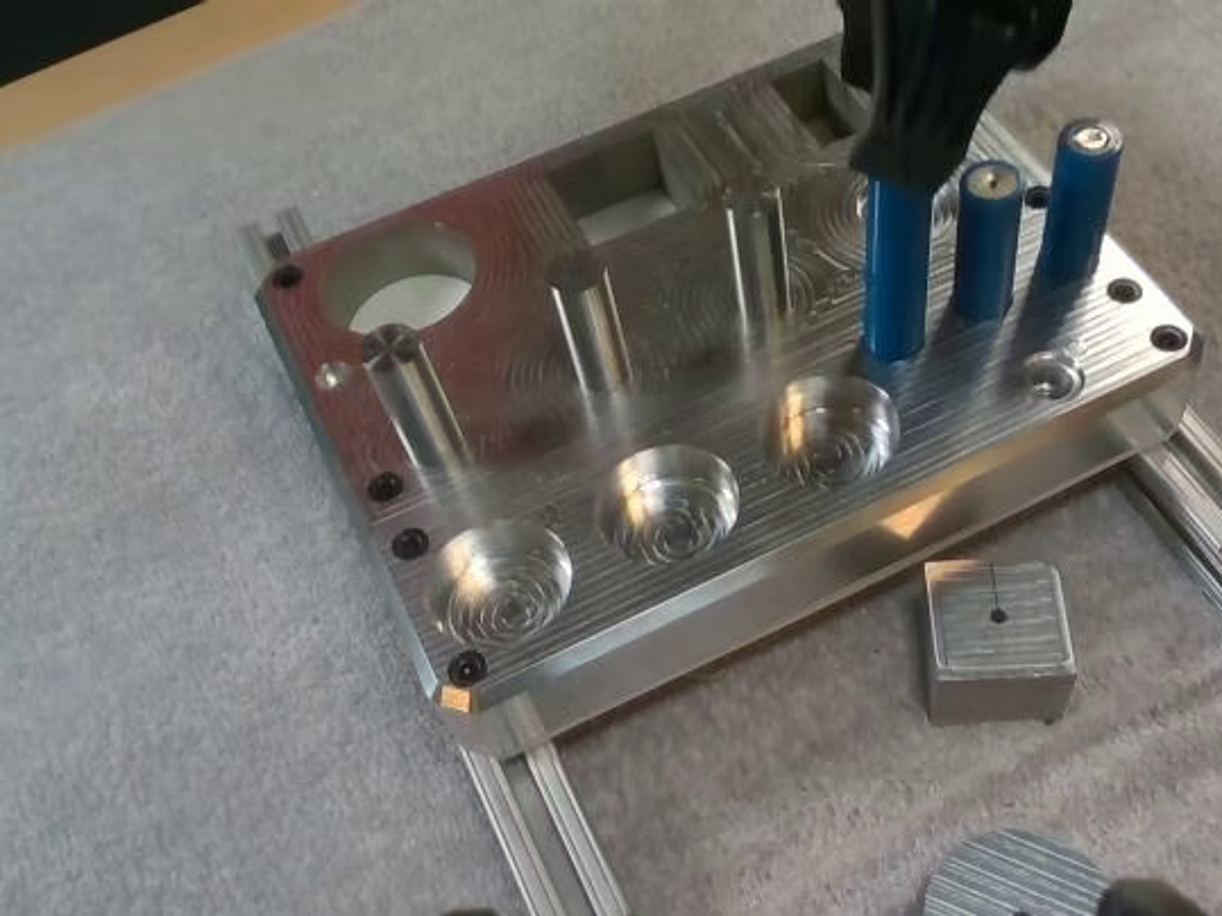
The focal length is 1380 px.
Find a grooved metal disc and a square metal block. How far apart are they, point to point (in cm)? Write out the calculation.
Grooved metal disc: pixel (1010, 905), depth ~ 35.4 cm
Square metal block: pixel (1000, 645), depth ~ 39.2 cm
Difference across the image ~ 6.5 cm
Depth difference = 39.2 - 35.4 = 3.8 cm
Total distance = sqrt(difference across the image**2 + depth difference**2) = sqrt(6.5**2 + 3.8**2) = 7.5 cm
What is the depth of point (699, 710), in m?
0.422
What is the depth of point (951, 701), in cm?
39.9
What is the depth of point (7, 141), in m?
0.590
